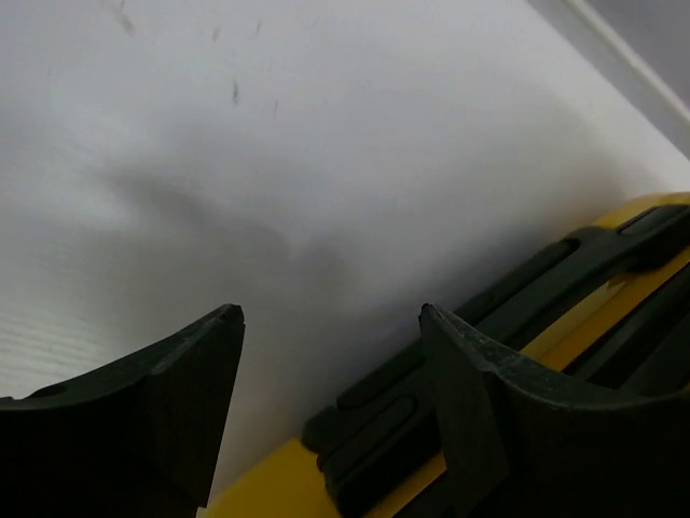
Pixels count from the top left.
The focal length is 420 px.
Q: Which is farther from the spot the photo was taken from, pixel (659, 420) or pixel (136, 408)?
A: pixel (136, 408)
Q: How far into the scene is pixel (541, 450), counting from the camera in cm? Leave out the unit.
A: 5.8
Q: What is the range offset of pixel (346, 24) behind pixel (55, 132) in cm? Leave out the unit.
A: 4.0
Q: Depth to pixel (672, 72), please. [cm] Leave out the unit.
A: 29.8
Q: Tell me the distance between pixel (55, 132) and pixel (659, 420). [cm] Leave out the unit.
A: 21.2
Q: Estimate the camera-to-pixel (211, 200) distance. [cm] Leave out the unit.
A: 19.9
